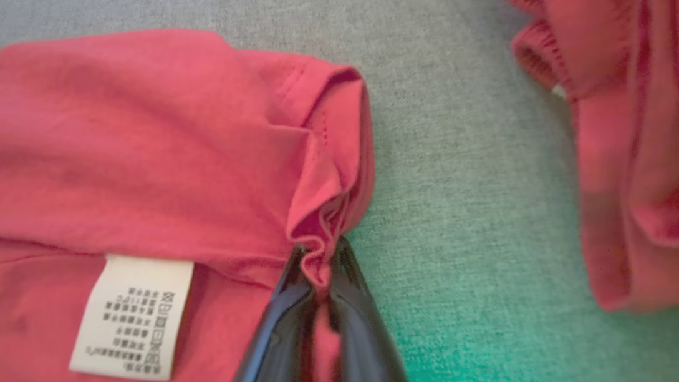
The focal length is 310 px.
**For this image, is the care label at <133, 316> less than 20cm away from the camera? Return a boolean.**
true

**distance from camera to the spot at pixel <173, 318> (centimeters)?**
8.1cm

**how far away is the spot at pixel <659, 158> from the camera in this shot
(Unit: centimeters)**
6.6cm

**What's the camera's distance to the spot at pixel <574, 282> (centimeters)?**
9.4cm

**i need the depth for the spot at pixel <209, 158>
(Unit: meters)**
0.098m

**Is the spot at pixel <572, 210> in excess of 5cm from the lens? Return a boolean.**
true

